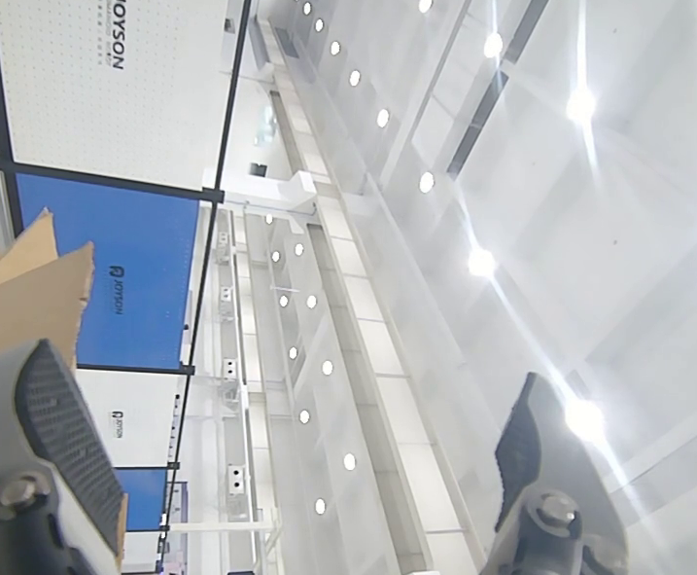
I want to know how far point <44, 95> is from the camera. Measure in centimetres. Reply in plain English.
The camera sees point <44, 95> at a depth of 205.3 cm.
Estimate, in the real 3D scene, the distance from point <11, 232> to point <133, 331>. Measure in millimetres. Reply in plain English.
The segment joining point <11, 232> and point <133, 331> has a length of 929 mm.
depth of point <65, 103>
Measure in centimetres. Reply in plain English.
Measured from the camera, point <65, 103> is 209.2 cm away.
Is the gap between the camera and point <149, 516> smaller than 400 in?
yes
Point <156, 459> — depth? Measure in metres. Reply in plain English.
Measured from the camera, point <156, 459> is 3.944 m away.
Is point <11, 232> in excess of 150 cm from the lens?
yes
